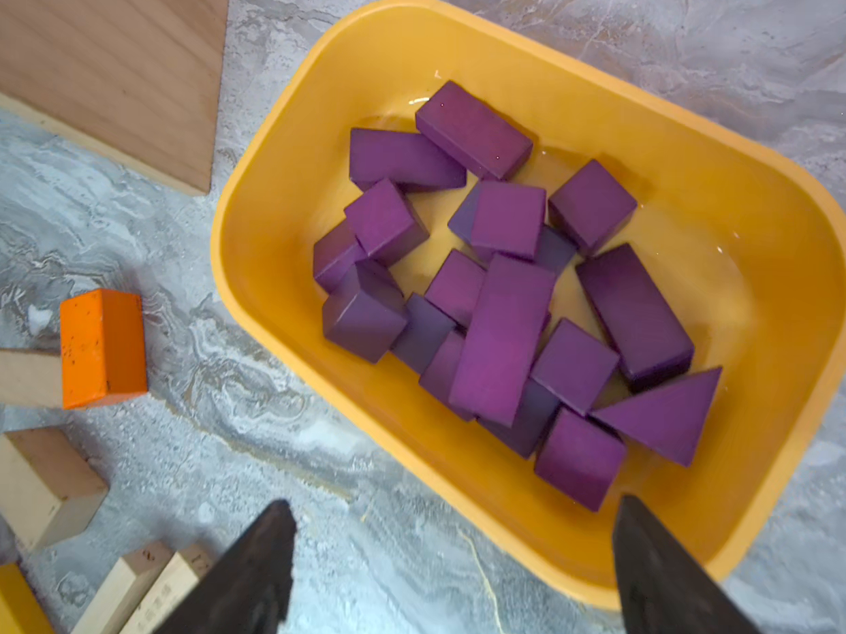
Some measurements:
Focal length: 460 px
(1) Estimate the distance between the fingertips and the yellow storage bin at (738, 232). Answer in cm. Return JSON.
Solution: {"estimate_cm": 18}
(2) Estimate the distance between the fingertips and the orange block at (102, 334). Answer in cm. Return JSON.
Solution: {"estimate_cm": 26}
